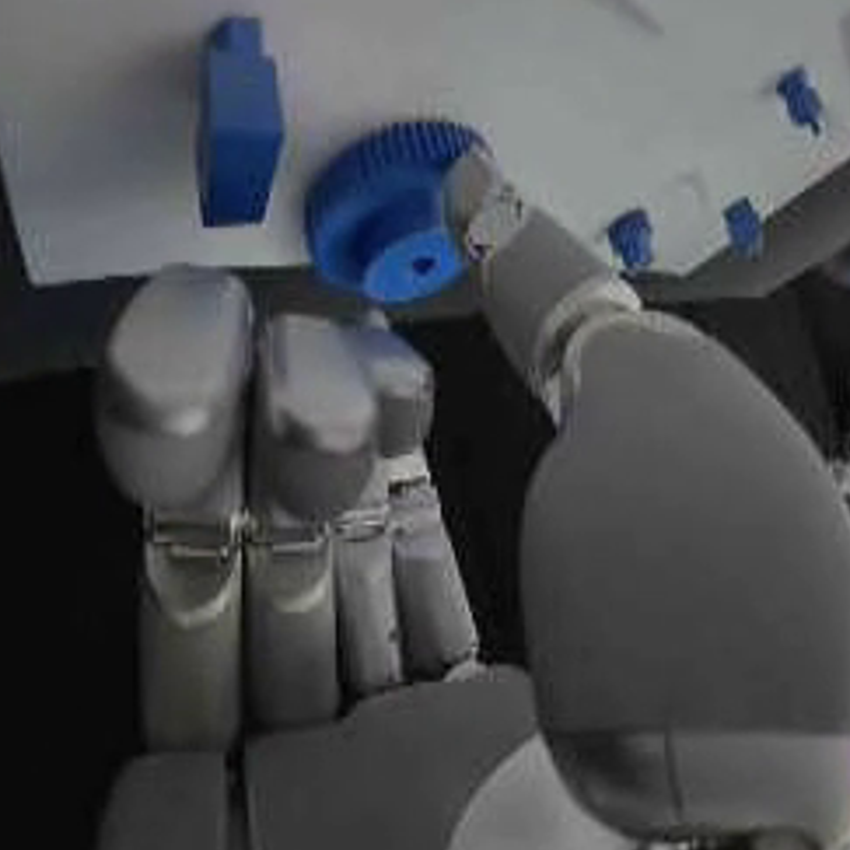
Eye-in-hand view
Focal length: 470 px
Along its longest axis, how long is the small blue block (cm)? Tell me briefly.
3.1 cm.

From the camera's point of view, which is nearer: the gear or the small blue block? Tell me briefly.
The small blue block, by the look of it.

